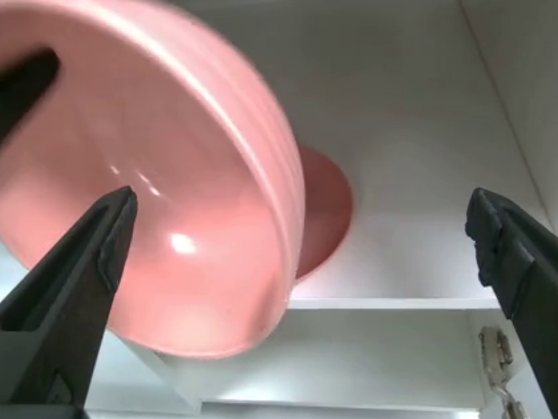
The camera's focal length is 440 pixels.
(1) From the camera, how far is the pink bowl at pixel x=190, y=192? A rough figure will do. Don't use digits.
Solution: eight inches
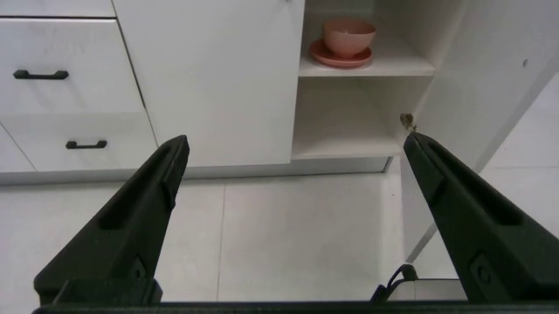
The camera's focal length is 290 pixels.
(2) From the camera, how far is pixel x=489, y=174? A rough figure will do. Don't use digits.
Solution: forty-two inches
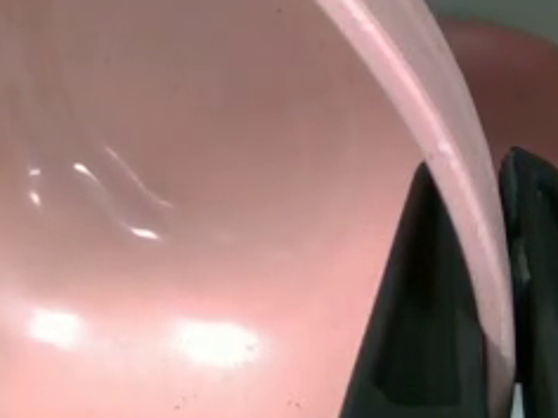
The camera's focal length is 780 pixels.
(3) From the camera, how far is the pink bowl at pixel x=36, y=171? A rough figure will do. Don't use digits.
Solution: seven inches
